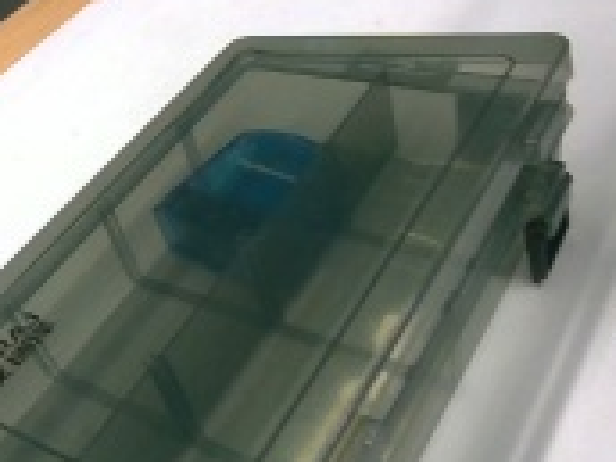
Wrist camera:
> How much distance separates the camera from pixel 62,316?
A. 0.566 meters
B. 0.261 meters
B.
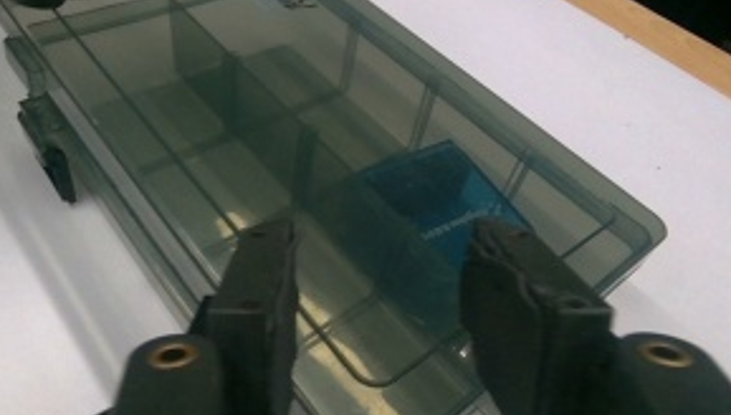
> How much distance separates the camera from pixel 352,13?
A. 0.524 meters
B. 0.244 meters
B.
